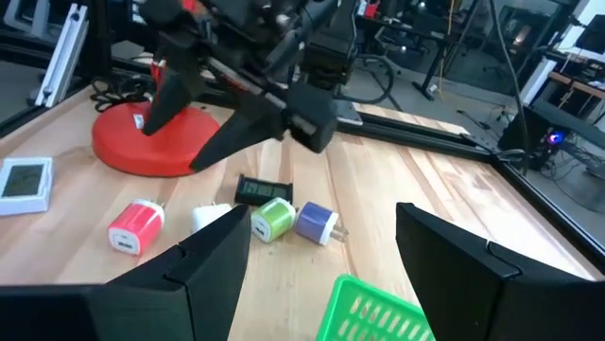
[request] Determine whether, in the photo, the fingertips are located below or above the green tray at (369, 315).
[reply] above
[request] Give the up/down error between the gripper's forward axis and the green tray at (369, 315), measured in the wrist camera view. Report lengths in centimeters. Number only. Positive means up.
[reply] -11.6
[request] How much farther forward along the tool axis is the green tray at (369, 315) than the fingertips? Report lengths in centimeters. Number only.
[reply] 6.8
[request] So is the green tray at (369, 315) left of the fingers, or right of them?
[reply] right
